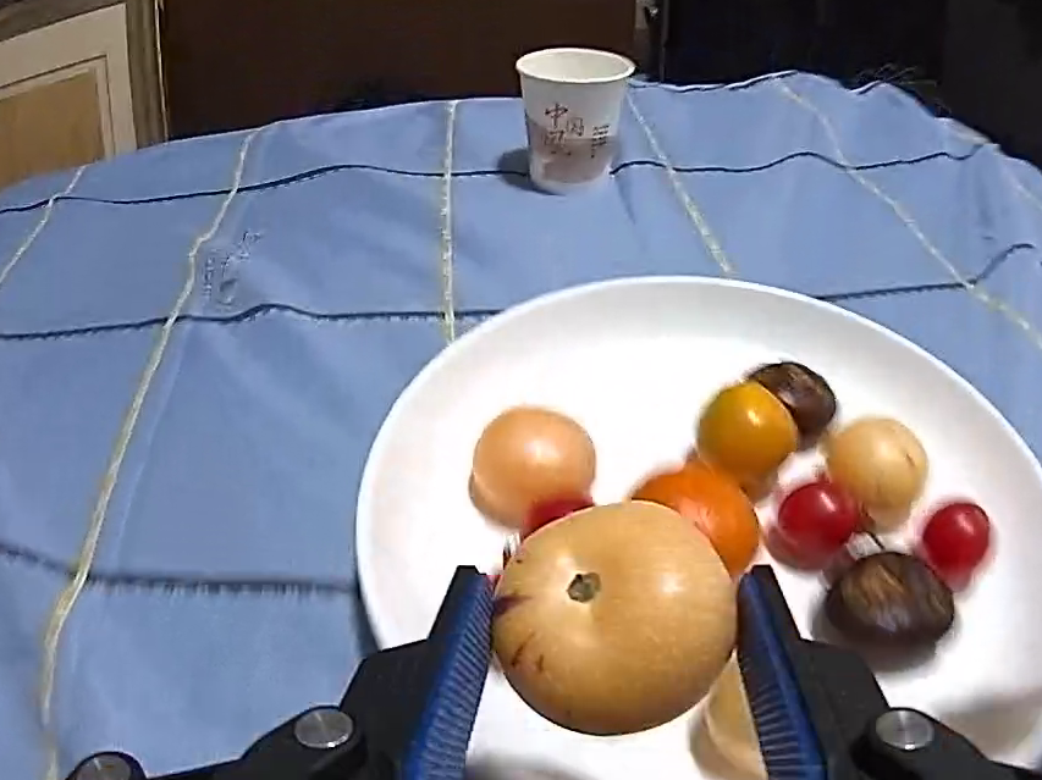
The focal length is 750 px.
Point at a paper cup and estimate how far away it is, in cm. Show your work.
Location: (574, 119)
Edges: (525, 123), (621, 112)
Apparent size = √((621 - 525)² + (123 - 112)²) = 97 px
Real size ≈ 6.0 cm
Depth = focal length × real size / apparent size = 750 × 6.0 / 97 = 46.4 cm
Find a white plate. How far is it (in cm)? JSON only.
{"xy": [623, 344], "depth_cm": 33.0}
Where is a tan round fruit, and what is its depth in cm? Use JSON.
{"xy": [617, 619], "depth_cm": 11.1}
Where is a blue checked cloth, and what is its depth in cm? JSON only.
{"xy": [159, 357], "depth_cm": 33.2}
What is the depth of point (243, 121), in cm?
110.8
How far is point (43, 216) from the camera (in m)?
0.429
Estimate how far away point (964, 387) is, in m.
0.305
